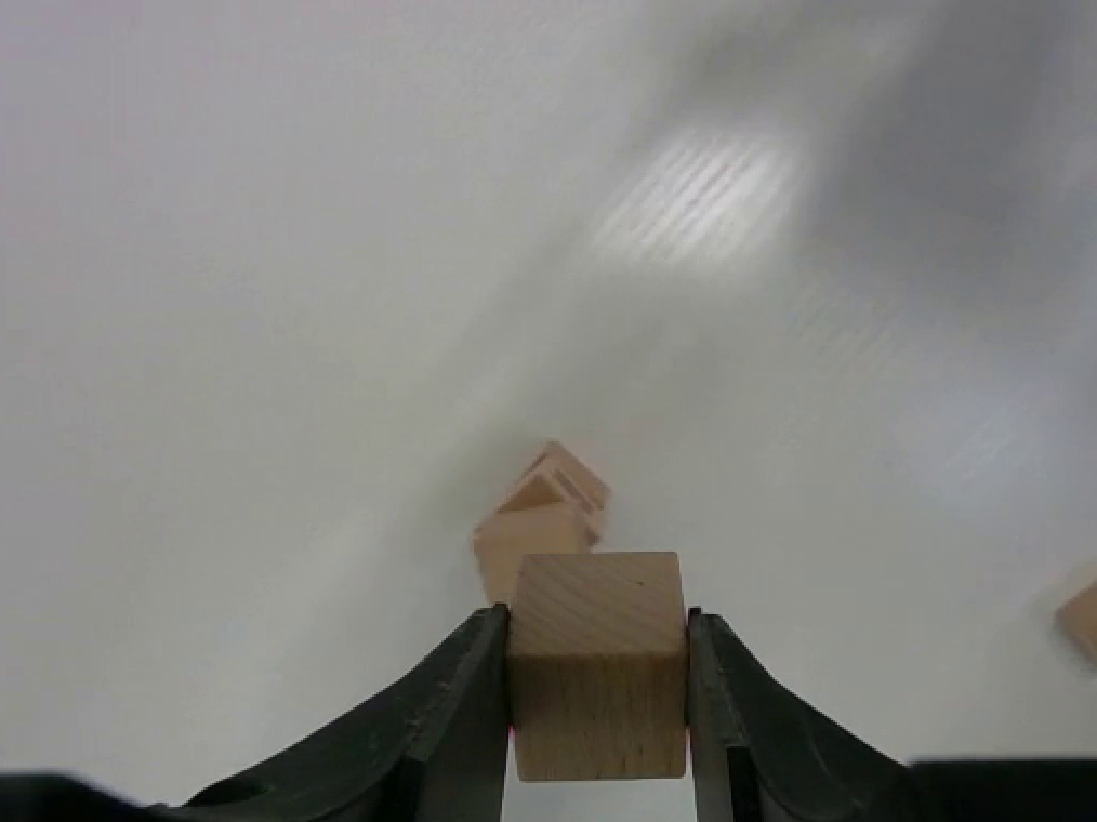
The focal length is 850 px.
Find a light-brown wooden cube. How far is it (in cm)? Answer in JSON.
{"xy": [598, 628], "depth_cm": 13.3}
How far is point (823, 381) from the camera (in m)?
0.316
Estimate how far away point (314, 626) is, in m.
0.346
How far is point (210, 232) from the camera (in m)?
0.304
